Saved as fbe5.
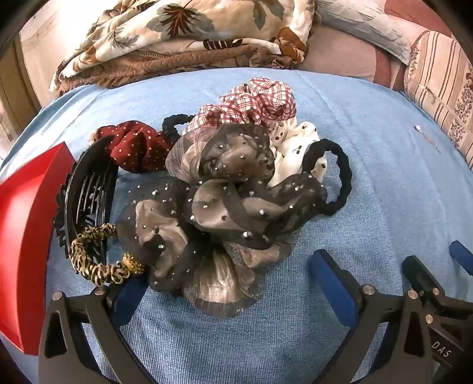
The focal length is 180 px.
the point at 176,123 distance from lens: 15.2cm
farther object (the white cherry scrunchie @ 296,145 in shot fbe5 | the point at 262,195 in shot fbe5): the white cherry scrunchie @ 296,145 in shot fbe5
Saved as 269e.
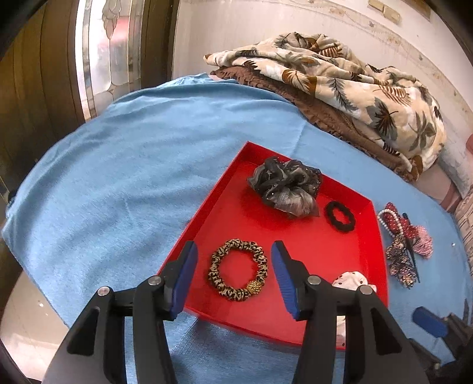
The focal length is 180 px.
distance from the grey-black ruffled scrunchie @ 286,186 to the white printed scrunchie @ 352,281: 13.4cm
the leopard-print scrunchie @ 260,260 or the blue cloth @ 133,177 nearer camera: the leopard-print scrunchie
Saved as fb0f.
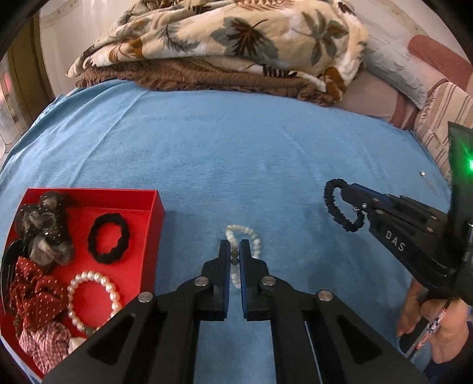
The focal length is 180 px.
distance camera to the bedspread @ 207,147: 24.7cm
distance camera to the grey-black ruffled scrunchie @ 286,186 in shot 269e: 20.8cm
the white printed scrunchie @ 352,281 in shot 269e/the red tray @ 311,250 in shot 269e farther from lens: the red tray
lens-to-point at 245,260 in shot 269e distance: 17.3cm
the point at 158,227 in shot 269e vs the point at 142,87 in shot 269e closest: the point at 158,227 in shot 269e
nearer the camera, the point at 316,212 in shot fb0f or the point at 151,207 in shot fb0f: the point at 151,207 in shot fb0f
